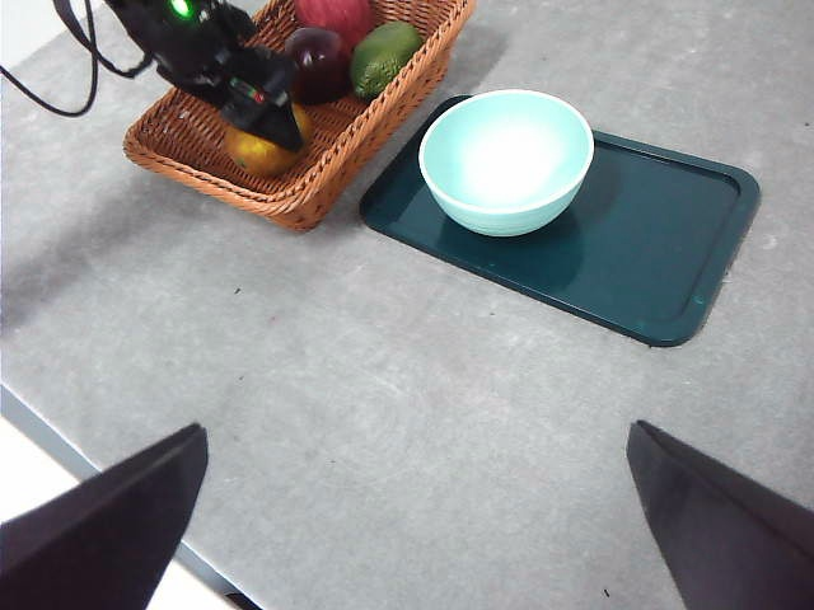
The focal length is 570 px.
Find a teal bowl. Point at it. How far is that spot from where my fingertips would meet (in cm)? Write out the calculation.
Where the fingertips would meet: at (421, 441), depth ≈ 12.3 cm
Teal bowl: at (506, 155), depth ≈ 44.9 cm
Forward = object depth - fingertip depth = 44.9 - 12.3 = 32.6 cm
Right of the fingertips ≈ 6.9 cm
Down from the fingertips ≈ -14.6 cm
Total distance = √(forward² + right² + down²) = √(32.6² + 6.9² + (-14.6)²) = 36.4 cm
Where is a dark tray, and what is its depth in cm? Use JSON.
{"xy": [640, 250], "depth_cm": 40.1}
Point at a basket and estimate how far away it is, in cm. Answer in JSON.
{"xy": [176, 139], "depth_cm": 50.1}
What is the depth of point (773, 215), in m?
0.404
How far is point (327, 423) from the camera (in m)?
0.369
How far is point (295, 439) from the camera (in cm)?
36.7
